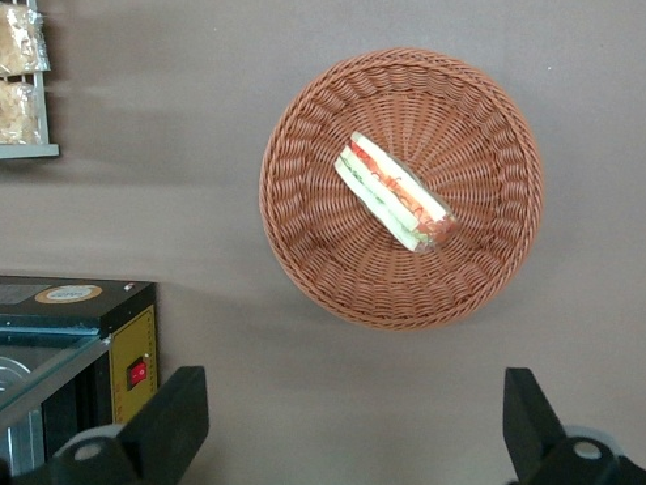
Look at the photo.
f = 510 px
Query: Do you know how far the fingertips are from the basket @ column 433, row 111 (centimetres)? Tell me briefly.
Result: Distance from the claw tips to the basket @ column 433, row 111 is estimated at 42.1 centimetres.
